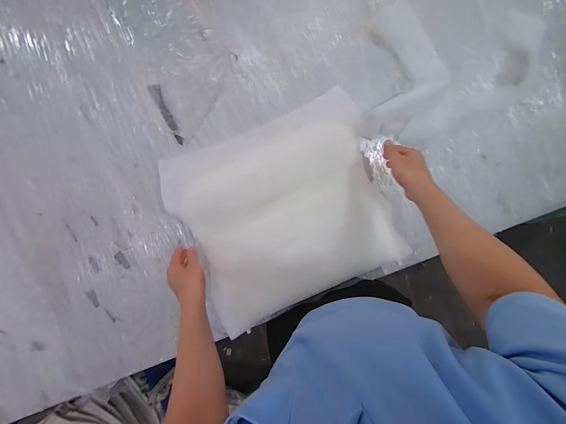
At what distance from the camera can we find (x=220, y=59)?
0.610 meters

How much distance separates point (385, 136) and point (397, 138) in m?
0.031

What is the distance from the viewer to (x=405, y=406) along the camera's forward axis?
21.0 centimetres

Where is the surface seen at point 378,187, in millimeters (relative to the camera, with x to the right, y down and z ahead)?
(266, -69, 672)

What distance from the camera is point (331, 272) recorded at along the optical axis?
62.2 cm

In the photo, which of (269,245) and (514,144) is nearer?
(269,245)

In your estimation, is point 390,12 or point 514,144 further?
point 514,144

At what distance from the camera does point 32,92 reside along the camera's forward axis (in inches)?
23.55

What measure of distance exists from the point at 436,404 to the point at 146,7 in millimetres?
883

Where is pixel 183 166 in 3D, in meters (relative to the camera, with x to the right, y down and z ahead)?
(-0.251, -0.116, 0.611)

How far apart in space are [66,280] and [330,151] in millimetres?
794

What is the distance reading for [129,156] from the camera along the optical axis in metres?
0.632

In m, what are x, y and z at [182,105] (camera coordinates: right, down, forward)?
(-0.248, -0.263, 0.596)

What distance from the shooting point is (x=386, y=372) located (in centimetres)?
25.2

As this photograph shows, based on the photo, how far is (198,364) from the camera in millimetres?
428

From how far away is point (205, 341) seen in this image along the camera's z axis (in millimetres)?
460

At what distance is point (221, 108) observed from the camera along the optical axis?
2.070 feet

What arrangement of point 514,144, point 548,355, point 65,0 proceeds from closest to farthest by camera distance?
point 548,355, point 65,0, point 514,144

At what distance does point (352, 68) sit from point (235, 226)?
1.652 ft

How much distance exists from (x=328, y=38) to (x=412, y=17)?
0.716 feet

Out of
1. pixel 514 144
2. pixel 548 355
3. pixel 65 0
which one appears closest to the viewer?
pixel 548 355

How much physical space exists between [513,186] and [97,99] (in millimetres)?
1154

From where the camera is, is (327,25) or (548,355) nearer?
(548,355)
